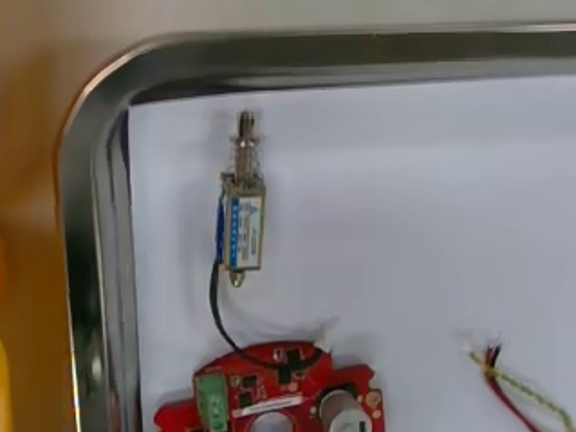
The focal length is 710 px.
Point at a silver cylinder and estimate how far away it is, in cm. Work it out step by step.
Pixel: (342, 420)
Opposite edges: (324, 429), (361, 411)
Size in pixels = √((361 - 324)² + (429 - 411)²) = 41 px
True size ≈ 1.5 cm
Distance from the camera = focal length × true size / size in pixels = 710 × 1.5 / 41 = 26.0 cm
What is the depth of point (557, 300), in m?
0.288
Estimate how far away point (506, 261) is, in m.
0.277
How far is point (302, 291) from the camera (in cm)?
26.2
